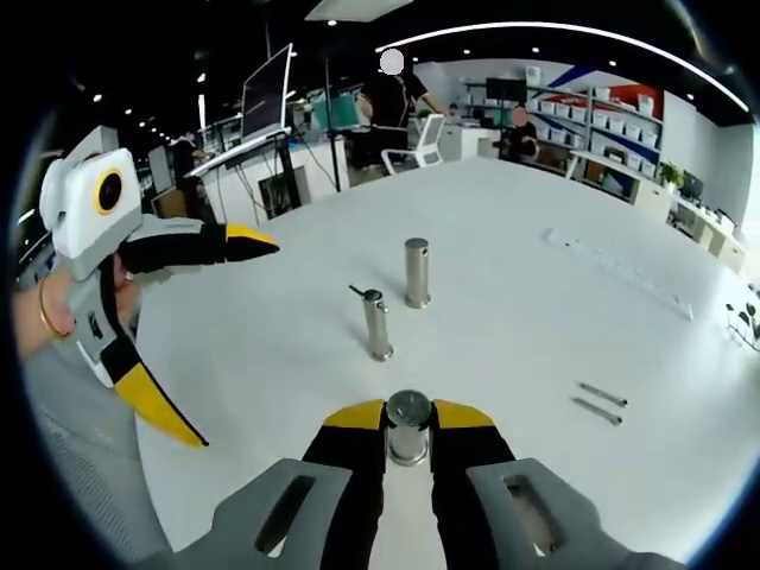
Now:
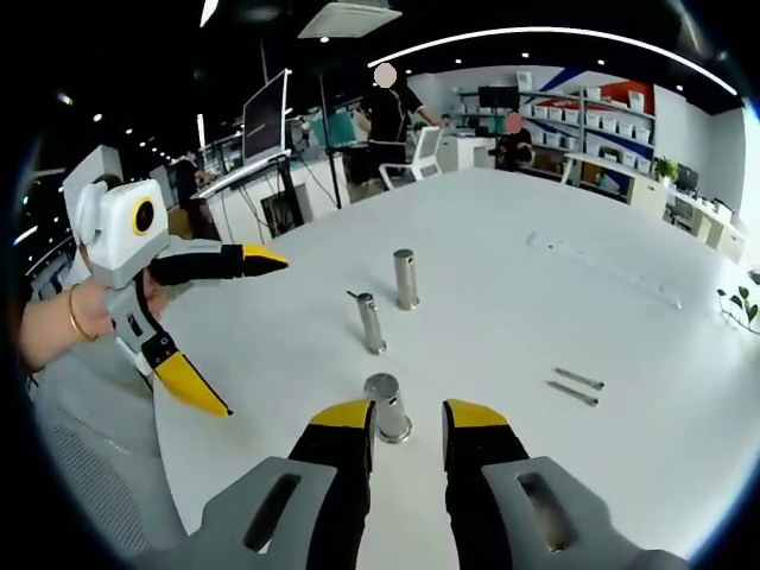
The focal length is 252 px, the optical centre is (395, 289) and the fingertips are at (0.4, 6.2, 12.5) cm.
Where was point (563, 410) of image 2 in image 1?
[586, 429]
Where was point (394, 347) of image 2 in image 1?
[401, 350]
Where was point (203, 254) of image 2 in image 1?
[180, 235]
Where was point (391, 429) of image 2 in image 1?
[404, 450]
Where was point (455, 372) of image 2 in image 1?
[468, 378]
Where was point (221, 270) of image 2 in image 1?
[201, 254]
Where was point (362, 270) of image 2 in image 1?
[366, 259]
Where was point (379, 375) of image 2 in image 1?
[405, 394]
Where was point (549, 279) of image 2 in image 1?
[567, 280]
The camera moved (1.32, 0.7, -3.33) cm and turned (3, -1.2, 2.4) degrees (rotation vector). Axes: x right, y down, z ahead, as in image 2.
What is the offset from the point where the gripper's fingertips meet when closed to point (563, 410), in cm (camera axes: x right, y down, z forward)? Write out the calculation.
Same point in image 1: (586, 429)
Lens distortion: too large to triangulate
Depth by eye ≈ 15.1 cm
Right of the camera ≈ 13.4 cm
Down from the camera ≈ 9.7 cm
Offset = (right, down, depth) − fingertips = (13.4, 9.7, 15.1) − (0.4, 6.2, 12.5) = (13.0, 3.5, 2.6) cm
Between the fingers? no
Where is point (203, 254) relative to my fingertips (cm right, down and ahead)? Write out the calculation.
Same point in image 1: (180, 235)
Lens distortion: too large to triangulate
Depth by eye ≈ 17.5 cm
Right of the camera ≈ -17.0 cm
Down from the camera ≈ -3.1 cm
Offset = (right, down, depth) − fingertips = (-17.0, -3.1, 17.5) − (0.4, 6.2, 12.5) = (-17.4, -9.3, 5.0) cm
Between the fingers? no
